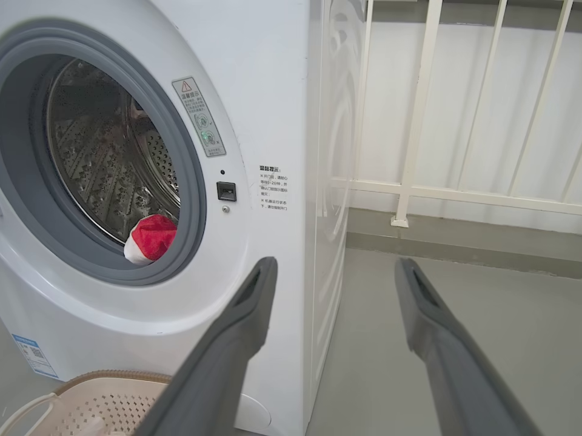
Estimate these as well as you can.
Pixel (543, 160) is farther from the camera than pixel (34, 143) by 0.54 meters.
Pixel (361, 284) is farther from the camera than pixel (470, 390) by 0.90 meters.
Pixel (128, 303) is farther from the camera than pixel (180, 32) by 0.20 meters.
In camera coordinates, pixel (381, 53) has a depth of 1.13 meters.
